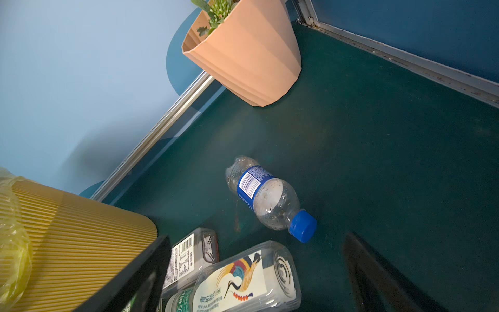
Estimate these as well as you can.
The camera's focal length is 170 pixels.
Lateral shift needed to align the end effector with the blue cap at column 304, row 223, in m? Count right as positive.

0.062

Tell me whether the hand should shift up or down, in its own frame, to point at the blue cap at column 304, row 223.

down

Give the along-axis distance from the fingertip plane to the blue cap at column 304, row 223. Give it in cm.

7.6

